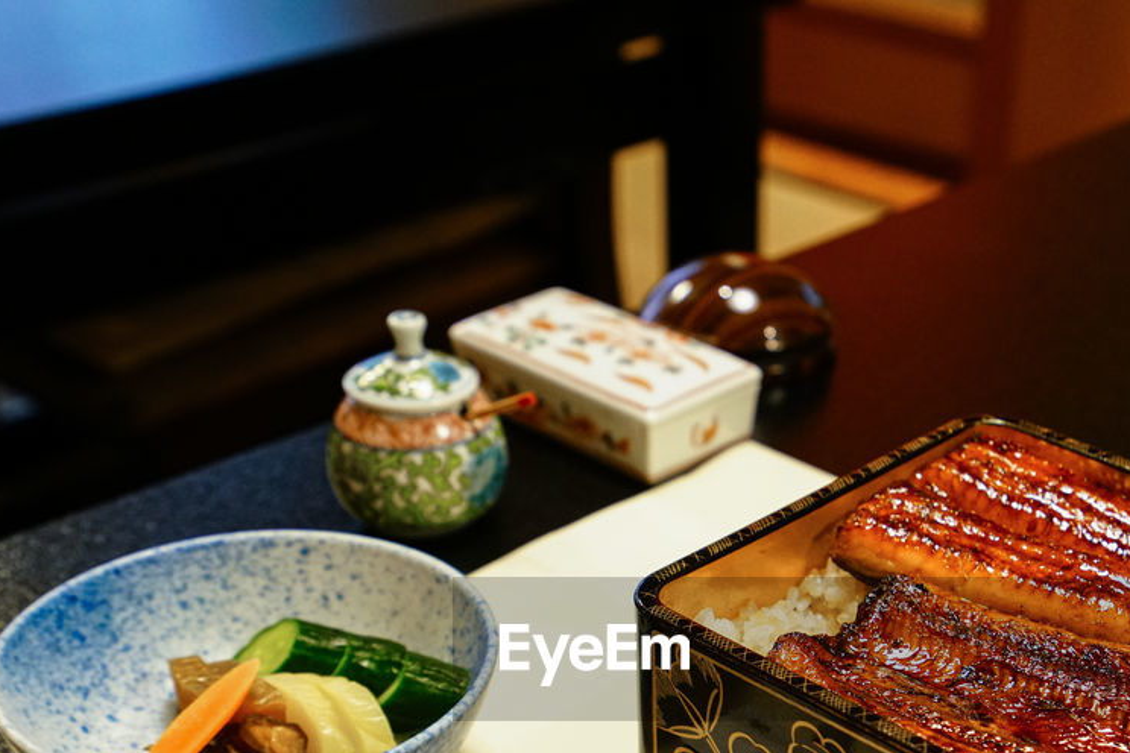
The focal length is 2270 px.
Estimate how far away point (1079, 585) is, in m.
0.528
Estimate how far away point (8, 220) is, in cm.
89.3
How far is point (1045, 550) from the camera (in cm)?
54.1
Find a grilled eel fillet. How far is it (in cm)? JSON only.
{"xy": [1127, 743], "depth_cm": 47.5}
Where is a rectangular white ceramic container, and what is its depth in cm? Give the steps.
Location: (611, 381)
Edges: (454, 327), (751, 428)
Apparent size = √((751 − 454)² + (428 − 327)²) = 314 px
Actual size ≈ 9.8 cm
Depth = focal length × actual size ÷ apparent size = 2270 × 9.8 ÷ 314 = 70.8 cm
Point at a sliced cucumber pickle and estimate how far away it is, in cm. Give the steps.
Location: (363, 665)
Edges: (255, 635), (459, 699)
Apparent size = √((459 − 255)² + (699 − 635)²) = 214 px
Actual size ≈ 5.2 cm
Depth = focal length × actual size ÷ apparent size = 2270 × 5.2 ÷ 214 = 55.2 cm
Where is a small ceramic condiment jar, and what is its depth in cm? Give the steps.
Location: (415, 441)
Edges: (395, 311), (429, 535)
Apparent size = √((429 − 395)² + (535 − 311)²) = 227 px
Actual size ≈ 6.5 cm
Depth = focal length × actual size ÷ apparent size = 2270 × 6.5 ÷ 227 = 65.0 cm
